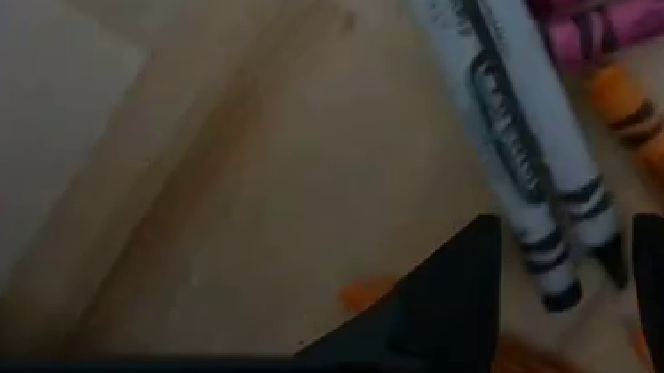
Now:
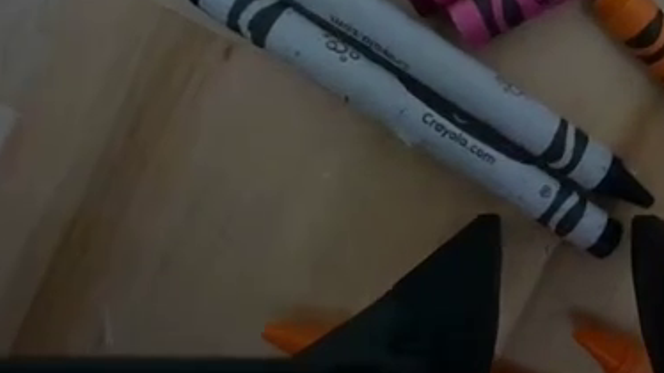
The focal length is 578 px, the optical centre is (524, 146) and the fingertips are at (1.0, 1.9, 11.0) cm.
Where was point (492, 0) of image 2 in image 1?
[593, 25]
